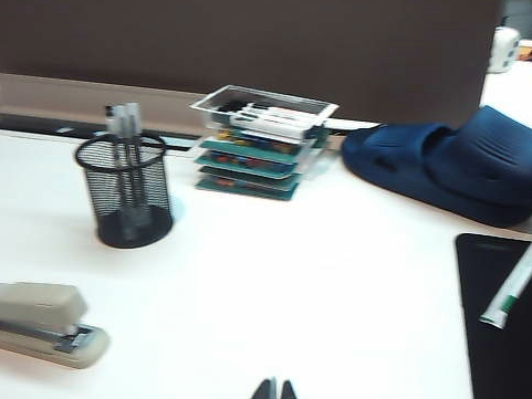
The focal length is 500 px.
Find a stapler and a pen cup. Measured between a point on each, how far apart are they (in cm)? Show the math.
Stapler: at (23, 317), depth ≈ 40.1 cm
Pen cup: at (124, 170), depth ≈ 49.6 cm
Offset across the image ≈ 12.9 cm
Depth offset = 49.6 - 40.1 = 9.5 cm
Distance = √(offset across the image² + depth offset²) = √(12.9² + 9.5²) = 16.0 cm
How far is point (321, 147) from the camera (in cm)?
73.6
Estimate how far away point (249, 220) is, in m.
0.592
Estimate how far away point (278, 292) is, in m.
0.490
